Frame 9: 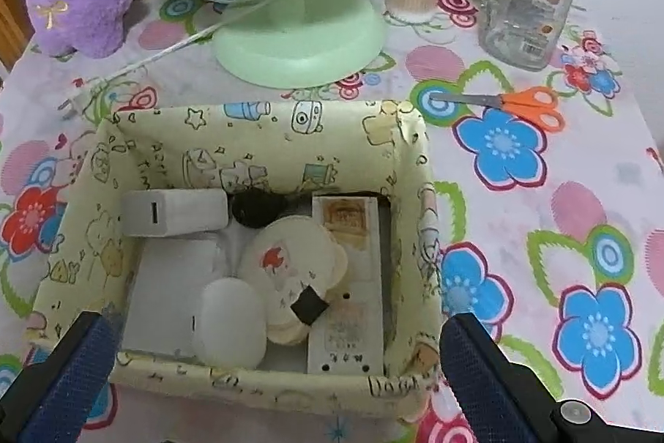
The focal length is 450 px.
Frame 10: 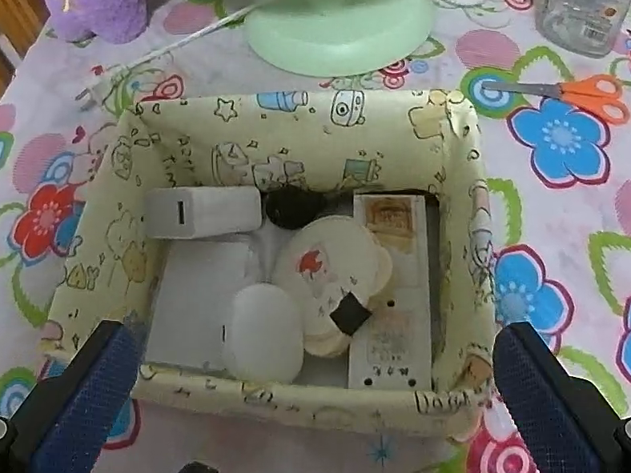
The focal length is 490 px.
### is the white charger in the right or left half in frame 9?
left

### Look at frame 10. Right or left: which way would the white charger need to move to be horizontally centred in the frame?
right

